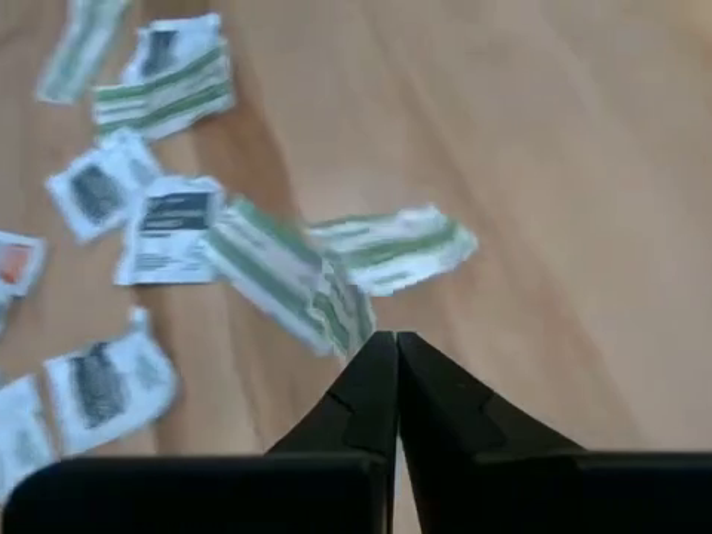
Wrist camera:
(1) Hey, which is nearer the camera, point column 702, row 70 or point column 189, row 117?
Solution: point column 702, row 70
(2) Work out whether point column 684, row 261 or point column 368, row 153 is the more distant one.
Solution: point column 368, row 153
(3) Estimate depth: point column 275, row 381. Report lengths in cm. Number only.
Solution: 19.7
(4) I need to know: is point column 344, row 232 over 40cm from the camera?
Solution: No.
(5) Compute the depth of point column 585, row 153 in camera coordinates. Report lengths in cm. Number only.
Solution: 20.2
